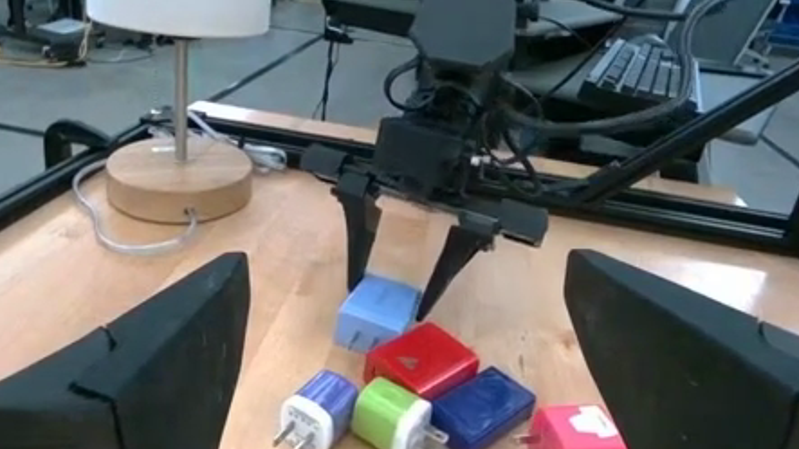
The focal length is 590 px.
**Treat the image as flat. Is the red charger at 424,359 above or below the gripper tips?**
below

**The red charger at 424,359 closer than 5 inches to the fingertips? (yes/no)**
no

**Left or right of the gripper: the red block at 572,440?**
right

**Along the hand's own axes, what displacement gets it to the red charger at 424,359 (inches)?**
right by 1 inch, then down by 7 inches, then forward by 8 inches

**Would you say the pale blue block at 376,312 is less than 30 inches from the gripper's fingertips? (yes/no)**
yes

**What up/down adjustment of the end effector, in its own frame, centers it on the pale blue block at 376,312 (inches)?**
down by 7 inches

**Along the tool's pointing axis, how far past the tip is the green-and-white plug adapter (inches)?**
6 inches

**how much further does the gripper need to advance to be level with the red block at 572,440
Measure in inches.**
5 inches

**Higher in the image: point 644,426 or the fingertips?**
the fingertips

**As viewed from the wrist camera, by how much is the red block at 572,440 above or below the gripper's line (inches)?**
down by 7 inches

